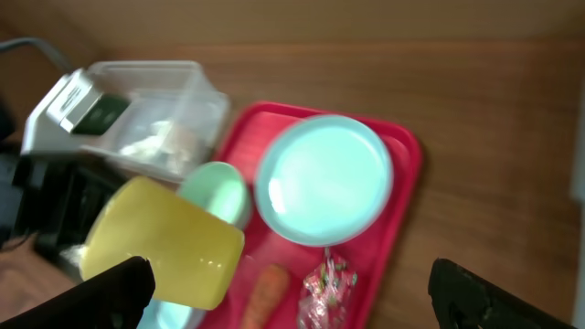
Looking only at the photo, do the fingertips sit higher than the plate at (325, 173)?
no
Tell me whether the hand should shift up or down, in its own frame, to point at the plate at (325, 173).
down
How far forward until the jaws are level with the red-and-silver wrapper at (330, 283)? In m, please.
0.180
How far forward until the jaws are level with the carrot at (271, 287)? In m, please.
0.180
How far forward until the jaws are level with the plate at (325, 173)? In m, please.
0.299
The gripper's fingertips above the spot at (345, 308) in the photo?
yes
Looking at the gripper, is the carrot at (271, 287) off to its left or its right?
left
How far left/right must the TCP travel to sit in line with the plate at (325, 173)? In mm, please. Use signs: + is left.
-48
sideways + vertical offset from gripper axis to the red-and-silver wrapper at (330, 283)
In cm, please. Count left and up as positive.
[-4.5, -19.5]
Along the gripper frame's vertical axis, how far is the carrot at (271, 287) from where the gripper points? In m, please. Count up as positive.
-0.201
